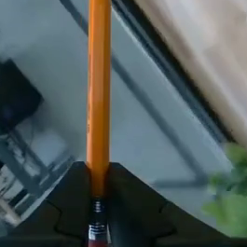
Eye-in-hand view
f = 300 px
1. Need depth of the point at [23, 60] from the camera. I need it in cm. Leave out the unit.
231.4
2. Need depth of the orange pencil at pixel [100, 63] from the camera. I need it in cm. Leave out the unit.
9.4
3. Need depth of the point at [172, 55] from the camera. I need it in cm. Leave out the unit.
43.1
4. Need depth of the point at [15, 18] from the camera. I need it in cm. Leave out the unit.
210.5
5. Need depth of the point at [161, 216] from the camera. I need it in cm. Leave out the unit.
6.9
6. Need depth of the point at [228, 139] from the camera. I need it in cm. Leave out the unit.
45.1
